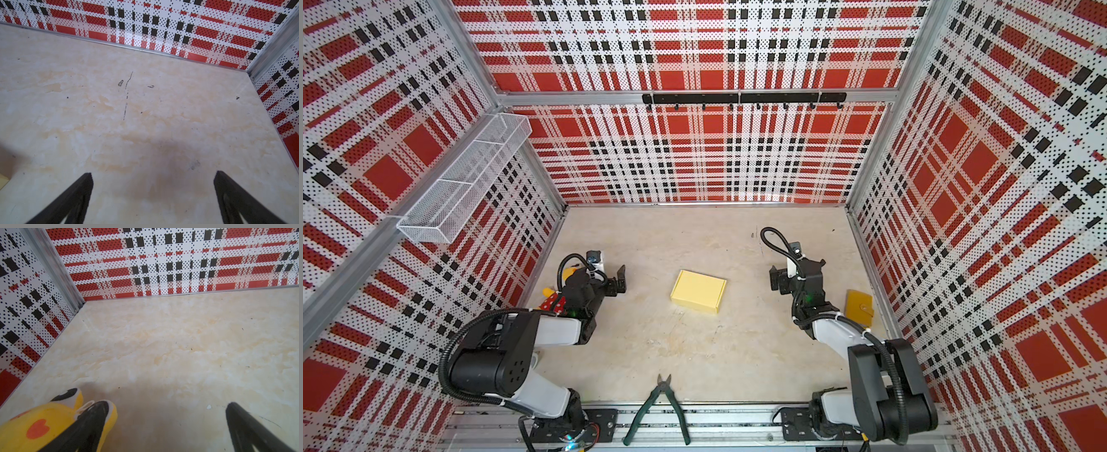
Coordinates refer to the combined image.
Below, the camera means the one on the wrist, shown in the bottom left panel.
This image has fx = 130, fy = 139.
| the yellow plush toy near column 32, row 426 left-right relation to gripper | Left. |
| vertical aim offset for the yellow plush toy near column 32, row 426, gripper frame | 2.2 cm down. |
